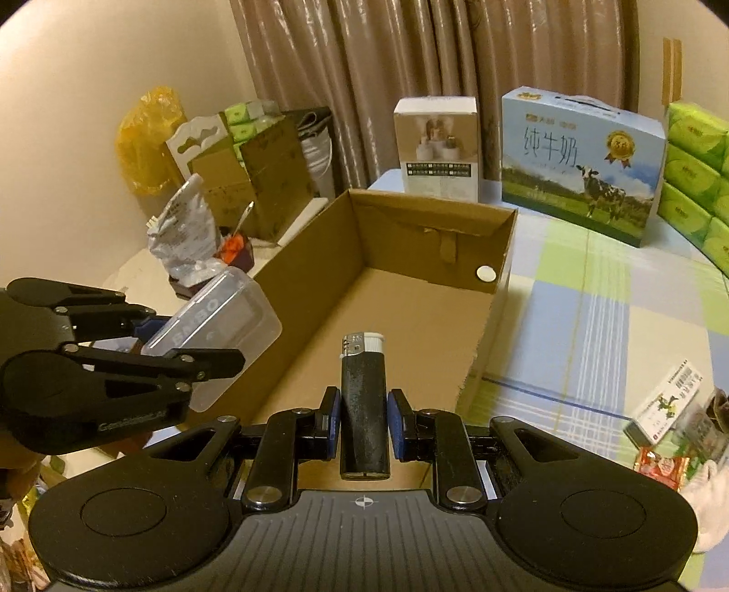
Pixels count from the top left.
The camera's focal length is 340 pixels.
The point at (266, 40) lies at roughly 51.9 in from the camera.
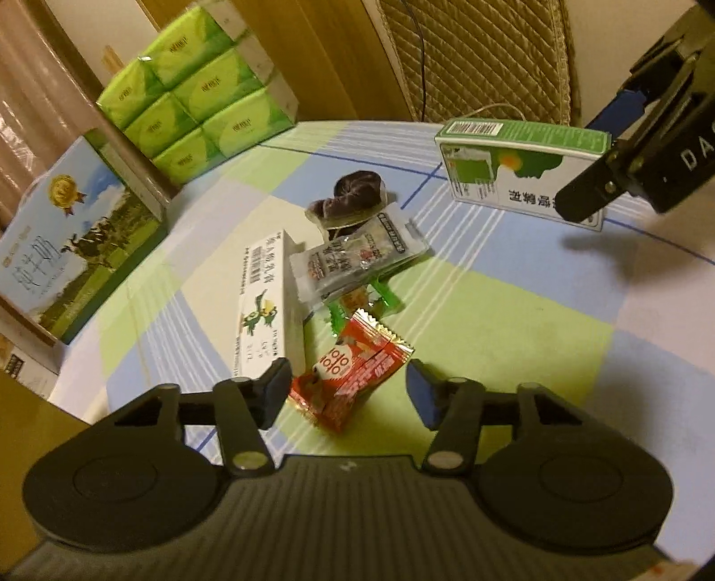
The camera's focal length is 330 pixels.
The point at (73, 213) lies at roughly 13.1 in from the camera.
